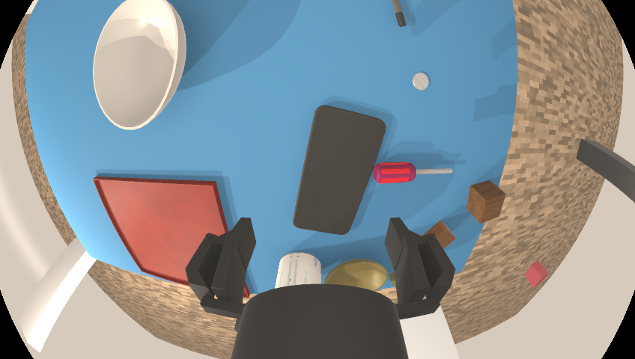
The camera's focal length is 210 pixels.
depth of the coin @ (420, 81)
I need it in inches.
about 7.3 in
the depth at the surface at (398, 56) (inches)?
about 7.0 in
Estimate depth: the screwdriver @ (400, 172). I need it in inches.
about 8.4 in
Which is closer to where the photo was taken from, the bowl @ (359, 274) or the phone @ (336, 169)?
the phone
